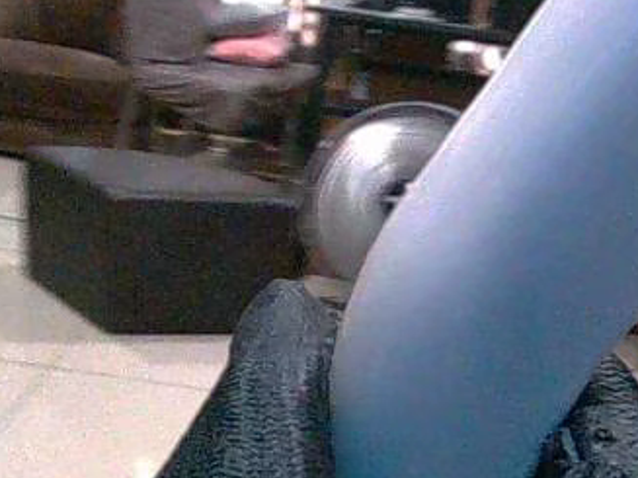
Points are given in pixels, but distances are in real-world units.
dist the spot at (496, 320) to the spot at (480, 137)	1.6 centimeters.
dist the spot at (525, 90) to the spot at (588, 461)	3.1 centimeters.
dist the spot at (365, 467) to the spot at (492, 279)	2.0 centimeters.
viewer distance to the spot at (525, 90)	6.5 centimeters.
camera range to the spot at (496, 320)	6.3 centimeters.
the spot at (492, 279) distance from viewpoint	6.4 centimeters.
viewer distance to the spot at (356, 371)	7.2 centimeters.
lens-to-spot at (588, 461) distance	6.5 centimeters.
